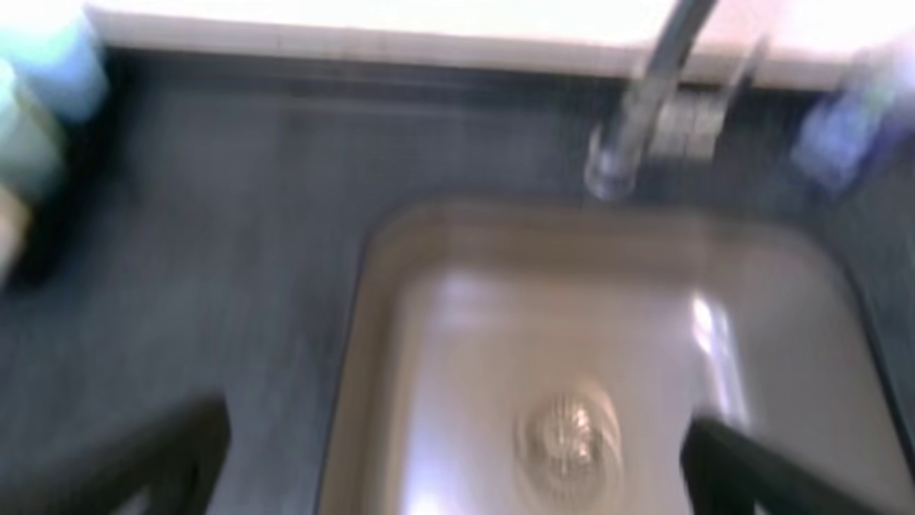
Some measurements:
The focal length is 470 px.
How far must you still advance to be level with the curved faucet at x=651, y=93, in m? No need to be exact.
0.30
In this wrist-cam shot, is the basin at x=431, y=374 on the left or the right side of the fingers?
left
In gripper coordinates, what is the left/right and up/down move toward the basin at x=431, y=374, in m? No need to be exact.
left: 0.02 and down: 0.17
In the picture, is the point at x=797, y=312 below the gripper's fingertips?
no
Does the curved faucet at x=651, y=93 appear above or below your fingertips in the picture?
above
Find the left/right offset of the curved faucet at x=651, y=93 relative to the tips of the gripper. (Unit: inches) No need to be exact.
right: 6
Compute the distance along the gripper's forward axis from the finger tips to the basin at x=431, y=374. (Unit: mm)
203
